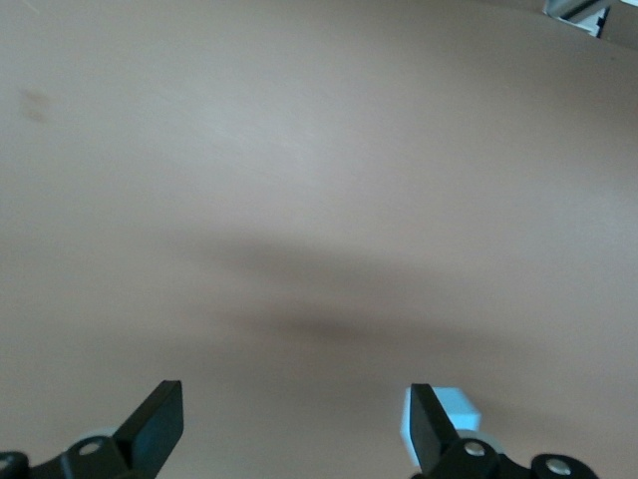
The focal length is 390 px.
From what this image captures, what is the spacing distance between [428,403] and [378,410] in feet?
1.220

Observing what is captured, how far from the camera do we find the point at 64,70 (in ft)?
1.242

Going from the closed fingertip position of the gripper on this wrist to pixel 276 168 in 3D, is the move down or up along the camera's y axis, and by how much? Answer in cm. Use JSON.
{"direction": "up", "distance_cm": 14.3}

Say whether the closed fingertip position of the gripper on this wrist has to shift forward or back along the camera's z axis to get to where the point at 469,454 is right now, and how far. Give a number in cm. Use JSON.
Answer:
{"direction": "back", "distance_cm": 6.3}

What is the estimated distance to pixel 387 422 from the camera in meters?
0.474

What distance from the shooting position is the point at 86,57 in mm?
378

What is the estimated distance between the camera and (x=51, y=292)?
416 mm

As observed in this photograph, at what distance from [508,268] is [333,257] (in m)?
0.206

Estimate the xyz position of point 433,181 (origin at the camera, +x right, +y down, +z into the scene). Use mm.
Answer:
(122, -69, 425)

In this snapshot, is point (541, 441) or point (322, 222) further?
point (541, 441)

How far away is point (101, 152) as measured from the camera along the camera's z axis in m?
0.395

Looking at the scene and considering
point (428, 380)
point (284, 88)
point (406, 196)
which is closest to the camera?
point (284, 88)

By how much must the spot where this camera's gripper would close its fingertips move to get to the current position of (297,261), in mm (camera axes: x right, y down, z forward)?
(-17, -42, 266)

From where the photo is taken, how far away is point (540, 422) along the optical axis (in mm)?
486

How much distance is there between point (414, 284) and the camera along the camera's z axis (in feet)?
1.460

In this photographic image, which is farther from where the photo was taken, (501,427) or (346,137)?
(501,427)

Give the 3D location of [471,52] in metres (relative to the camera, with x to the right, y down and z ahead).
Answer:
(0.157, -0.201, 0.404)

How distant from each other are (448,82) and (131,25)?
32.6cm

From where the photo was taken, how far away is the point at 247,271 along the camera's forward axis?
0.428 m

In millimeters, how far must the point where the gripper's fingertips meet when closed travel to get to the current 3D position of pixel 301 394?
317

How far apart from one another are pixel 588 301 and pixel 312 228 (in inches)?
13.63

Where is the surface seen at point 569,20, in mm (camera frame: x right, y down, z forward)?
(261, -235, 404)

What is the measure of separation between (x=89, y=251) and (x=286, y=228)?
0.213 m

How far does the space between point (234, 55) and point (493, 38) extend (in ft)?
0.888

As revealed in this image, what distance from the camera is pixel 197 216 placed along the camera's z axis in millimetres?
413

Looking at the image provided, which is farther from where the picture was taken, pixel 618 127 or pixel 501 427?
pixel 501 427

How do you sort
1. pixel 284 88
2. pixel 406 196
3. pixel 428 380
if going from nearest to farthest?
pixel 284 88, pixel 406 196, pixel 428 380
